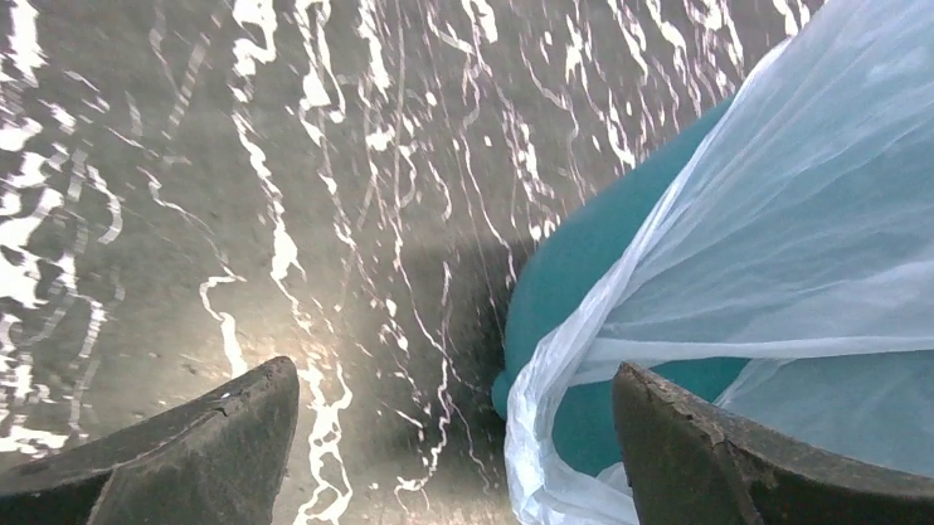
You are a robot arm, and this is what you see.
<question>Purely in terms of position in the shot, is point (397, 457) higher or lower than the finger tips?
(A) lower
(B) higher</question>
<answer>A</answer>
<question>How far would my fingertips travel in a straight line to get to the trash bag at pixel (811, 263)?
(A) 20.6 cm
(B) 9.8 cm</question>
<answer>B</answer>
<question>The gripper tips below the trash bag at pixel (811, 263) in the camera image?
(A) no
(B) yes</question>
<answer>B</answer>
